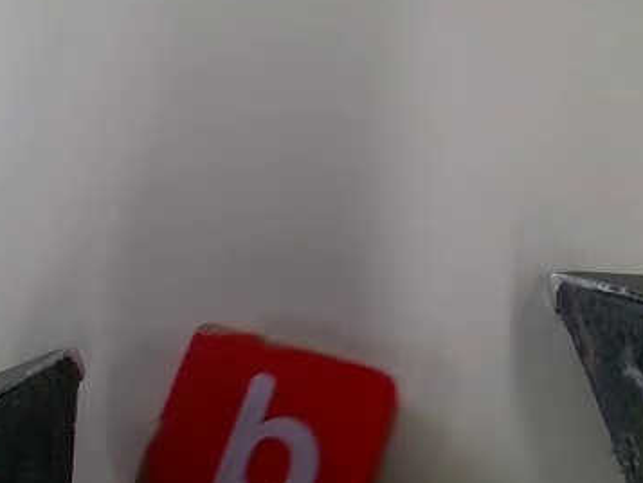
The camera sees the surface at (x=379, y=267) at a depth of 12 centimetres.
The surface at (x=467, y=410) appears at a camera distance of 10 centimetres.
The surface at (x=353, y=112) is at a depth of 13 centimetres.
